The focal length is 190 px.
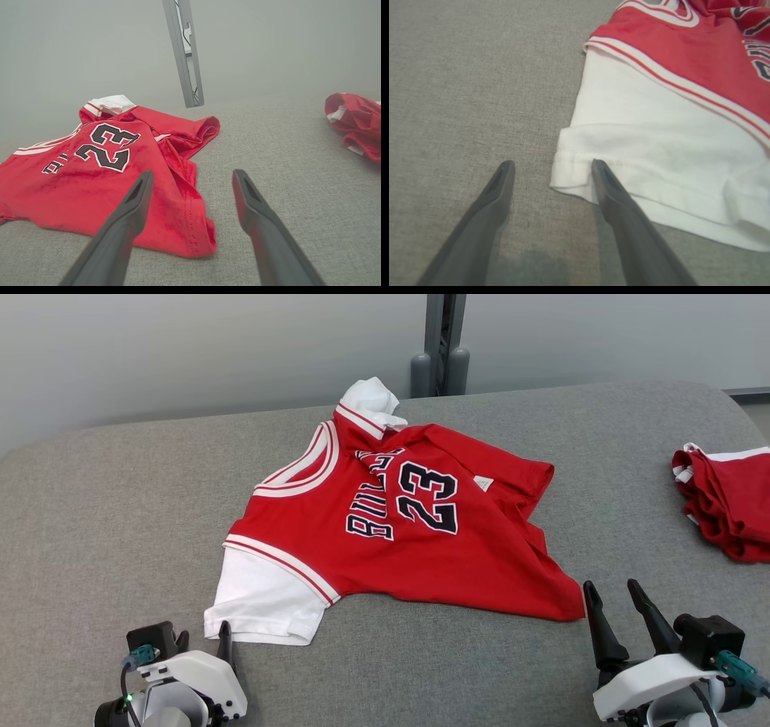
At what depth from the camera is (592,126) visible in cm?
11.2

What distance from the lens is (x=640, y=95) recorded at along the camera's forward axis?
0.138 meters

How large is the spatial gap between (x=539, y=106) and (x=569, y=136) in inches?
1.14

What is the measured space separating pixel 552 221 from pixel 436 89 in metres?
0.105

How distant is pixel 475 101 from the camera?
0.112 m

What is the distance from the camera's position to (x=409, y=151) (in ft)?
0.292

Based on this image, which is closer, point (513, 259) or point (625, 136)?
point (513, 259)

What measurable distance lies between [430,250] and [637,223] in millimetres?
85

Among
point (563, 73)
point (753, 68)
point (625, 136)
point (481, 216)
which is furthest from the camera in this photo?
point (753, 68)

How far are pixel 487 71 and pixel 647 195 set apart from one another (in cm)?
12.4

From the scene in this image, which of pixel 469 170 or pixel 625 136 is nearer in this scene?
pixel 469 170

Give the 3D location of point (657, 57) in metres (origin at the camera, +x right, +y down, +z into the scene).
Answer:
(0.059, -0.064, 0.157)

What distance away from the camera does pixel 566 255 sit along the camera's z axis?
0.274 ft

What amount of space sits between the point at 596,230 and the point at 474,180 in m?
0.063

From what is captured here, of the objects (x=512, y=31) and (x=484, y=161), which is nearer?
(x=484, y=161)

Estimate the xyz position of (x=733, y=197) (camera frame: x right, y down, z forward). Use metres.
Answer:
(0.084, 0.030, 0.112)

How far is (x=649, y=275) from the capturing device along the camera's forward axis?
0.055 metres

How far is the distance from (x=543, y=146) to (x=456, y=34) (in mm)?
120

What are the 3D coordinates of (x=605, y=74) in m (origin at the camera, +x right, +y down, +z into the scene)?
(0.018, -0.048, 0.143)

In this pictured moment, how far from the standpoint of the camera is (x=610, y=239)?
91 millimetres

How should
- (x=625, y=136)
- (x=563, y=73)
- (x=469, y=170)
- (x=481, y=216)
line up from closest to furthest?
(x=481, y=216)
(x=469, y=170)
(x=625, y=136)
(x=563, y=73)

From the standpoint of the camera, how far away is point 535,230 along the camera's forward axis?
0.280ft

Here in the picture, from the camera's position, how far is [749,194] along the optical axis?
0.114m
